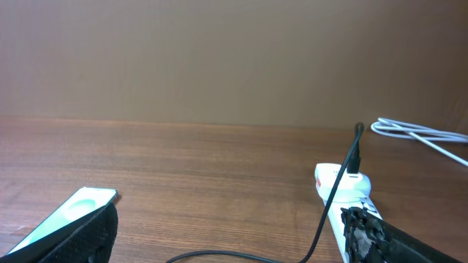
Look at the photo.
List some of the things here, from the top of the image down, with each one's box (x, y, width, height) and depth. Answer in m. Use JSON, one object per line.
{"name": "white coiled cable", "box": [371, 118, 97, 49], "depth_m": 0.603}
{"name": "white power strip", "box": [315, 164, 67, 99], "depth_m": 0.329}
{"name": "white rectangular device", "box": [8, 187, 110, 67], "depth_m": 0.365}

